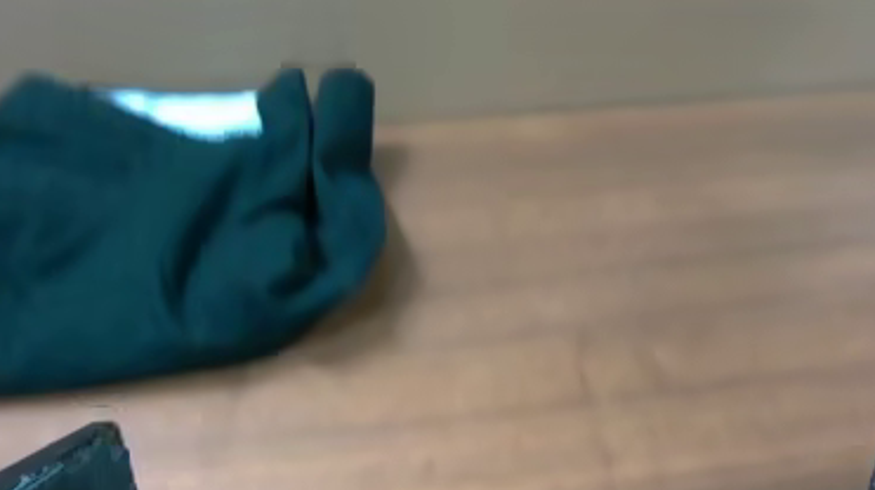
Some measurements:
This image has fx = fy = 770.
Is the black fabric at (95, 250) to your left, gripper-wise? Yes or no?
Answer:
Yes.
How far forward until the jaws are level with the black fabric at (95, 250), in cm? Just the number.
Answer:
27.3
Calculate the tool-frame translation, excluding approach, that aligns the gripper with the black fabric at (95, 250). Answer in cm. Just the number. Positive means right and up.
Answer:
-21.6, -13.0
